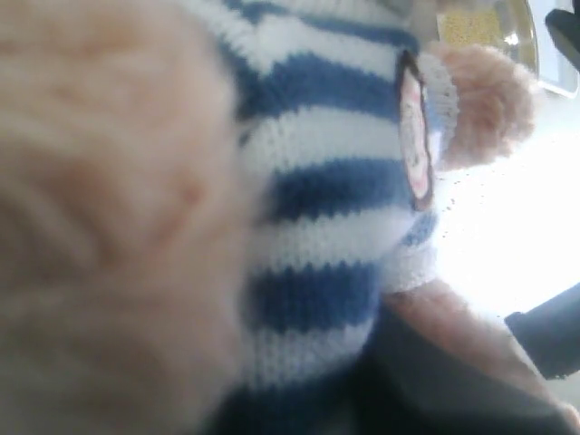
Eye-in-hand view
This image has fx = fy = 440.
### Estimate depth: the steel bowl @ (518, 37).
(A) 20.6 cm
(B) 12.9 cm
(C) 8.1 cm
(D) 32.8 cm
D

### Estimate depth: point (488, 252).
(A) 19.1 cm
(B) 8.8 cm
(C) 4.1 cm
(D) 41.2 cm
D

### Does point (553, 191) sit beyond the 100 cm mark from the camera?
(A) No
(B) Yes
A

